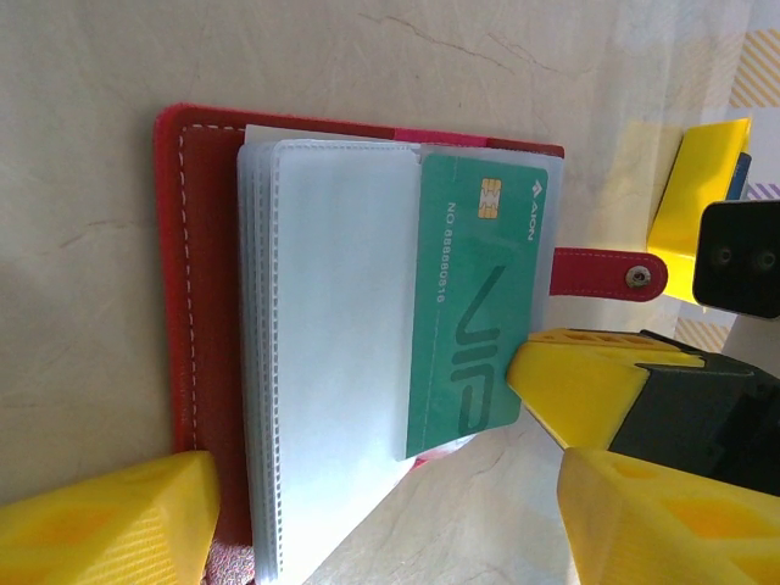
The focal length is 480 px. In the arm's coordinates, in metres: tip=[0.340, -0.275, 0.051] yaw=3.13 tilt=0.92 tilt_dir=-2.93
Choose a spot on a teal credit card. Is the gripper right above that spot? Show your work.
Teal credit card: at (480, 206)
Spot straight below the gripper: (329, 447)
Offset right in the picture ~ 0.054 m
Offset up in the picture ~ 0.047 m
Picture right, in the arm's axes = (cos(yaw), sin(yaw)) = (cos(3.13), sin(3.13)) = (-1.000, 0.012)
Picture up, in the arm's axes = (-sin(yaw), cos(yaw)) = (-0.012, -1.000)
Move = offset right * picture right + offset up * picture up = 0.054 * (-1.000, 0.012) + 0.047 * (-0.012, -1.000) = (-0.055, -0.046) m
Target = tip + move = (0.340, -0.275) + (-0.055, -0.046) = (0.285, -0.321) m
Length of the move = sqrt((-0.055)**2 + (-0.046)**2) = 0.072 m
Lined up (within 0.02 m)? 0.072 >= 0.02, so no
